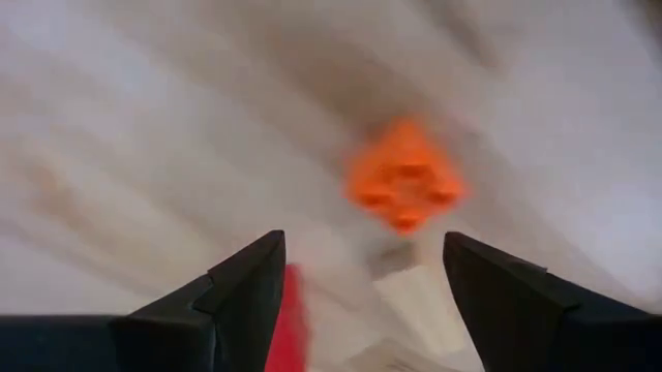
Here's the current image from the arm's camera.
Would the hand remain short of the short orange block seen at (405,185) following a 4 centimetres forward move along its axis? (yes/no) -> No.
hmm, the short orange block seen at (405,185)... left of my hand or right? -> Right.
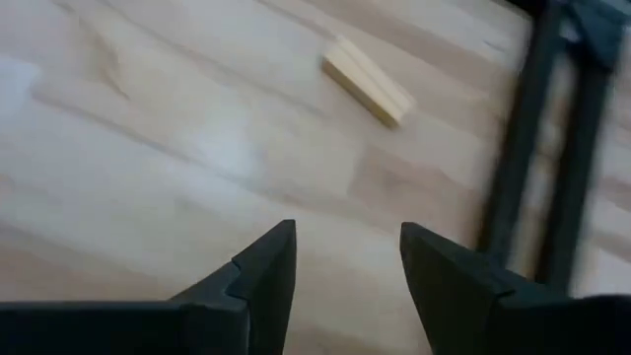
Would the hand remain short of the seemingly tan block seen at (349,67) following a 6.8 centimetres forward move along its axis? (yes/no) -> Yes.
